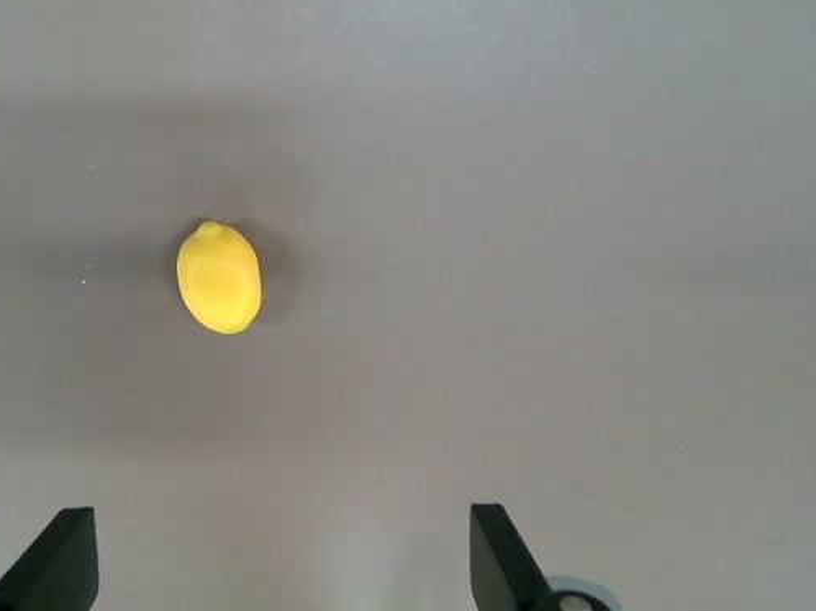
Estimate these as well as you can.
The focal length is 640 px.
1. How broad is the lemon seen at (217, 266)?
6.1 centimeters
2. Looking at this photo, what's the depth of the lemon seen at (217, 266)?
46.9 centimeters
